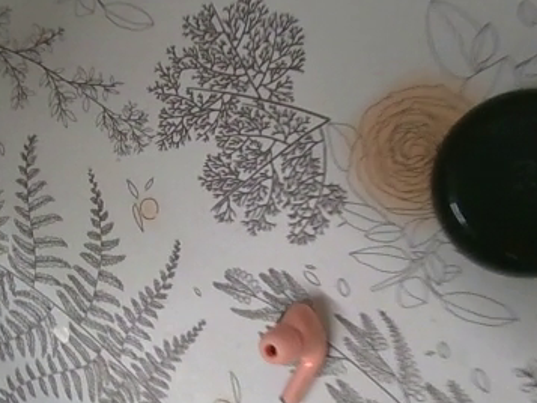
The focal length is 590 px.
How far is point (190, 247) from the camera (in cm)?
19.9
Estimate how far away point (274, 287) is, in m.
0.19
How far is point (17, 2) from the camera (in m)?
0.22
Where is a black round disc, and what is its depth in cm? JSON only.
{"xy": [534, 172], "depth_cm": 14.6}
